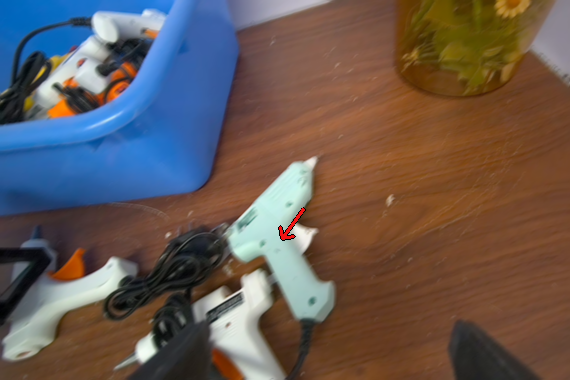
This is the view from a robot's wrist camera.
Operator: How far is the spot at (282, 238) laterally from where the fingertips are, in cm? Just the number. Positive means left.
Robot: 3.7
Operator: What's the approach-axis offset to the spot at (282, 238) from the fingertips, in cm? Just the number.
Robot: 11.4
